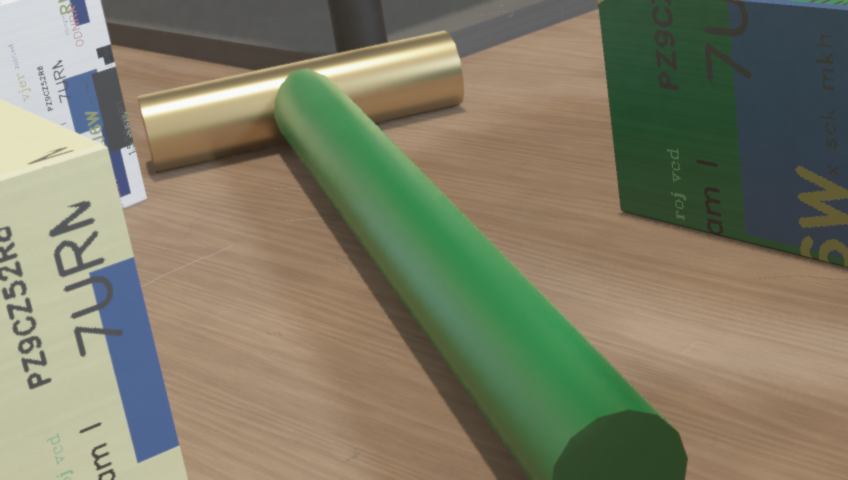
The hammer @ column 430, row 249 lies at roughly 32.1 centimetres from the camera.
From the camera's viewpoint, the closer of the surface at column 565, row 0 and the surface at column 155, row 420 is the surface at column 155, row 420.
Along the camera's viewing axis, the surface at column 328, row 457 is 29.0 centimetres out.
